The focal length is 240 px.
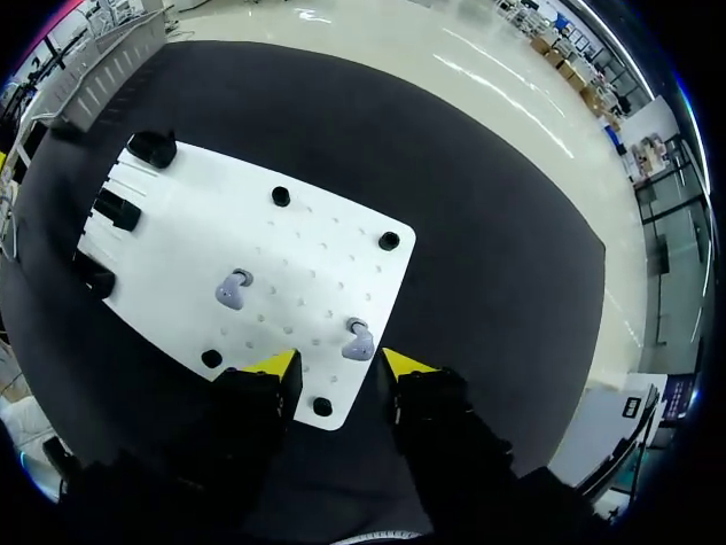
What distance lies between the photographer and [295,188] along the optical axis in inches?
6.41

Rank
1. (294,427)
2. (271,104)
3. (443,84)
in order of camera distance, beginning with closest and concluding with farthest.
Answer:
(294,427), (271,104), (443,84)

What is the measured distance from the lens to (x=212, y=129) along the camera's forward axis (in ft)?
0.519

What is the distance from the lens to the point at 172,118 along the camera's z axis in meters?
0.150

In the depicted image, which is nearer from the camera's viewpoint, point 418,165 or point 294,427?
point 294,427

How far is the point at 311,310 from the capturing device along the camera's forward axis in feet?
0.508

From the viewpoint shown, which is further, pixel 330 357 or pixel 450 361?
pixel 450 361

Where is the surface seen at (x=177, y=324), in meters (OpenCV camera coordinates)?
(-0.131, 0.038, 0.133)

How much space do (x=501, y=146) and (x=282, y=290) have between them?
27.6 centimetres

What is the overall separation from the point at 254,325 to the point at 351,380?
0.246 feet

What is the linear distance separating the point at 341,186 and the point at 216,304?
0.124 metres

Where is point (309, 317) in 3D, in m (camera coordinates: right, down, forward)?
(-0.035, 0.029, 0.154)

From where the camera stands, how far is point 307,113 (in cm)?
17.8

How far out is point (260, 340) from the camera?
0.476 ft

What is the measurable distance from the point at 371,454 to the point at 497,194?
259mm

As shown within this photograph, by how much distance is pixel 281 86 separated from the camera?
17.7 centimetres

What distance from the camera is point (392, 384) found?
99 mm

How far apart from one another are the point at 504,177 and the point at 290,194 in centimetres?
21.4

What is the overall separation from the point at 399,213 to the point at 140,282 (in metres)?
0.212

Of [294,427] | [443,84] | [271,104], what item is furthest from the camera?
[443,84]

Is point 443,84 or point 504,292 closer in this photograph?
point 504,292

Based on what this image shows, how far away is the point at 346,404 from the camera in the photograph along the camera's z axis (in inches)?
5.95

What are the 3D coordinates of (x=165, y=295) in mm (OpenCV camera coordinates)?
(-142, 18, 133)
